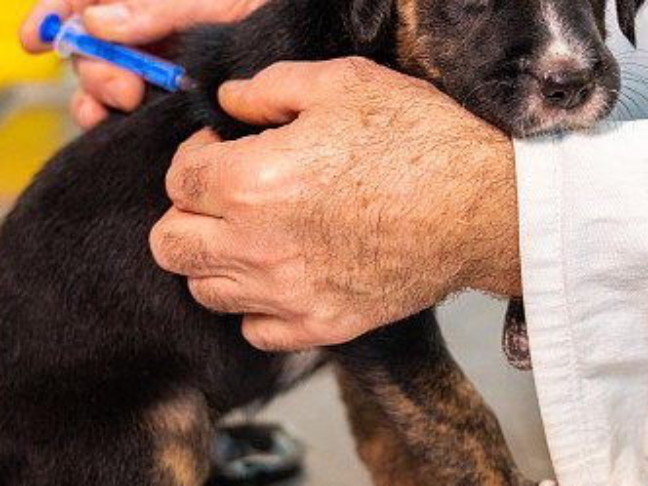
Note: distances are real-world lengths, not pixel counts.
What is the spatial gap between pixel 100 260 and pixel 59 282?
47mm

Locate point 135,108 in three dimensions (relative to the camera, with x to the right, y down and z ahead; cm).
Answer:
(-21, -15, 150)

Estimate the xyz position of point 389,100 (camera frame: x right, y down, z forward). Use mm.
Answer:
(61, -133, 1224)

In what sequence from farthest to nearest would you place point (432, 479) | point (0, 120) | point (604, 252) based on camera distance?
point (0, 120) > point (432, 479) > point (604, 252)

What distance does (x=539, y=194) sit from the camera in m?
1.11

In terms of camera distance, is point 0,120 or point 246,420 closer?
point 246,420

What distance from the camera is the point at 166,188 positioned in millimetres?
1299

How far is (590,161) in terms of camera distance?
44.5 inches

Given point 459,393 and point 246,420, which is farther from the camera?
point 246,420

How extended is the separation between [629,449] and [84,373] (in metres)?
0.52

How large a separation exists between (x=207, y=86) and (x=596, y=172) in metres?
0.45

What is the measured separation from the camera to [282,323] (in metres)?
1.24

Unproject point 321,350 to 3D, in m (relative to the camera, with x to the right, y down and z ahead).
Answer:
(0.00, 0.11, 1.35)

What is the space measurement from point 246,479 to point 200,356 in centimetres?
20

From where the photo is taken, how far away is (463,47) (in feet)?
4.25

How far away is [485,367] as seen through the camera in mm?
1615

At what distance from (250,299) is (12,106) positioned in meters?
1.80

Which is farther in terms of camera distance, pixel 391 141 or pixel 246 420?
pixel 246 420

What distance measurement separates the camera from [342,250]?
1180mm

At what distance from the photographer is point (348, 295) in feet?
3.92

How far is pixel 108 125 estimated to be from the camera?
4.77 feet

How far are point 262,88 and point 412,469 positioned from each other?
1.38 ft

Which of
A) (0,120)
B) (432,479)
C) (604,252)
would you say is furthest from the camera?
(0,120)
